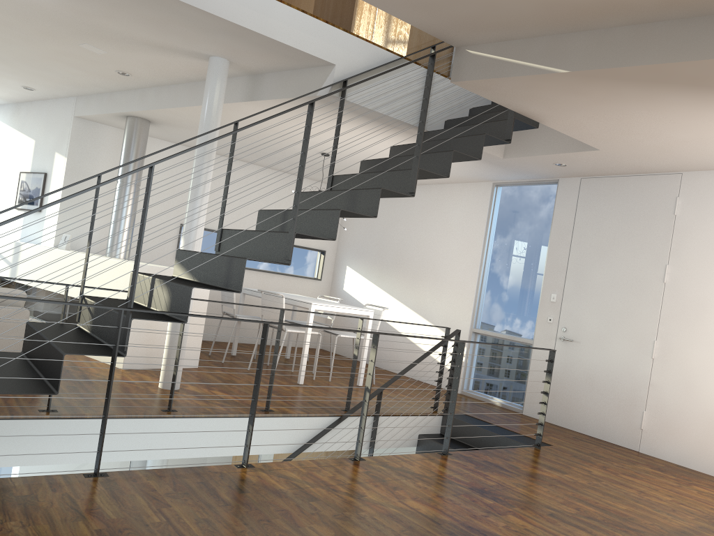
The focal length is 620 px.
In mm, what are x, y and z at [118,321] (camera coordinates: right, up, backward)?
(-993, -155, -2579)

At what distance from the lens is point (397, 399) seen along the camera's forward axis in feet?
17.9

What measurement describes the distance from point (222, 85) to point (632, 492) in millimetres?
3782

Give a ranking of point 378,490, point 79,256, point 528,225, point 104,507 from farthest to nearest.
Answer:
point 528,225
point 79,256
point 378,490
point 104,507

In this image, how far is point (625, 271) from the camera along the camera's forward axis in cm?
507

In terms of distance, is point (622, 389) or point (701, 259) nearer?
point (701, 259)

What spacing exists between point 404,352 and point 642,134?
3.76 meters

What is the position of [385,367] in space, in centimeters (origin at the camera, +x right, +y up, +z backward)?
(33, -98, -731)

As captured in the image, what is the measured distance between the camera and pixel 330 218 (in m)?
3.29

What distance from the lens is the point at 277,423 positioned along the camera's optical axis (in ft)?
13.8

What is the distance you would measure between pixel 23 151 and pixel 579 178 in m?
5.91

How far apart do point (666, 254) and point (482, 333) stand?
6.41ft

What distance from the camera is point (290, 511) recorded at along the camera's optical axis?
2.52 m

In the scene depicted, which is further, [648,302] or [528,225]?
[528,225]

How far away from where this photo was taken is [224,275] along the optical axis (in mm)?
3107

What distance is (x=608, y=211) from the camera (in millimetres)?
5252

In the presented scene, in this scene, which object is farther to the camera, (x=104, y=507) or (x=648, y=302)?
(x=648, y=302)

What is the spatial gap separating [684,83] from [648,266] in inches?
83.8

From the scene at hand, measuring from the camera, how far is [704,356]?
14.8 feet

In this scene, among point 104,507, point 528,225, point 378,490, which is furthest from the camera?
point 528,225

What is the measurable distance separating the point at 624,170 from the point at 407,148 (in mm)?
1931

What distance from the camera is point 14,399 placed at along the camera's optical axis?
3545mm

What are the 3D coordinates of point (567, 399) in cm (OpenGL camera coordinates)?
(182, -100, -535)
